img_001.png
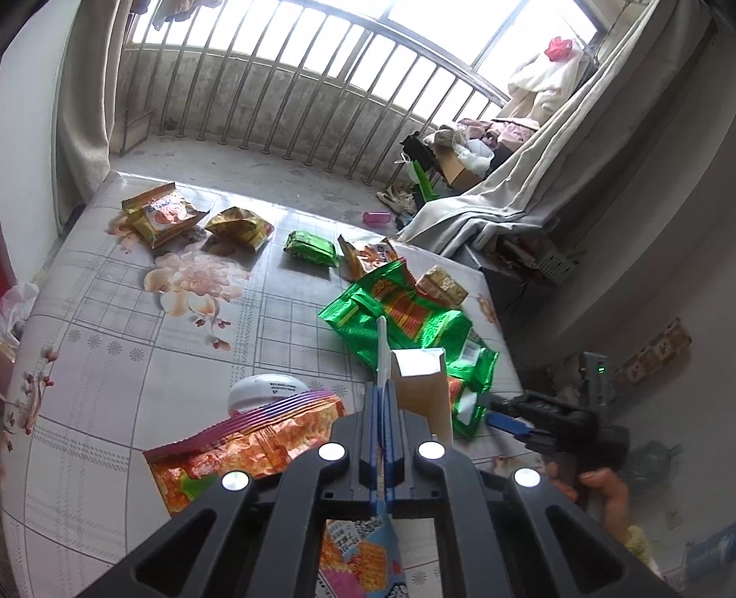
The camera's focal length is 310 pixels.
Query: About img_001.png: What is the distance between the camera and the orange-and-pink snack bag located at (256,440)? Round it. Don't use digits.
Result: sixteen centimetres
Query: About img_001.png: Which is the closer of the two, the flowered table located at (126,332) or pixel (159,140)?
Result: the flowered table located at (126,332)
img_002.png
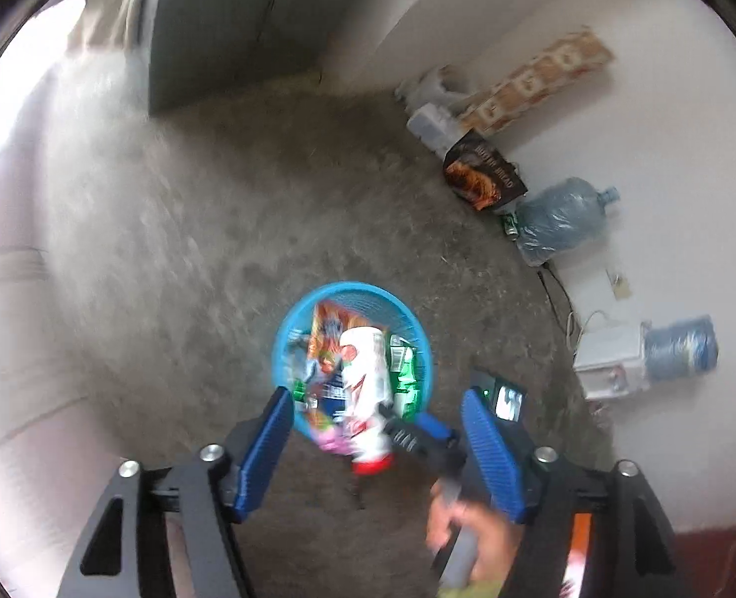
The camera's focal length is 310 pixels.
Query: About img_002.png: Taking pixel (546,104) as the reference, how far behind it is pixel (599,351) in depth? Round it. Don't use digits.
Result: twenty-two centimetres
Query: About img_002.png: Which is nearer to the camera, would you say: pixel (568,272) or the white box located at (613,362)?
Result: the white box located at (613,362)
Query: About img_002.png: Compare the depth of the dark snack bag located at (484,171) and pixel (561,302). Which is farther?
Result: pixel (561,302)
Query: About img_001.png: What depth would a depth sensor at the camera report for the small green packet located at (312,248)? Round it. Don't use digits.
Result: thirty-nine centimetres
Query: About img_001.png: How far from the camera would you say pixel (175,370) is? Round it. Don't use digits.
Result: twenty-two centimetres
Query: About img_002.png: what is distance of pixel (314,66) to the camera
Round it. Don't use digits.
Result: eighty centimetres
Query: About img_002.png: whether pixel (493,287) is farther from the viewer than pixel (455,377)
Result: yes
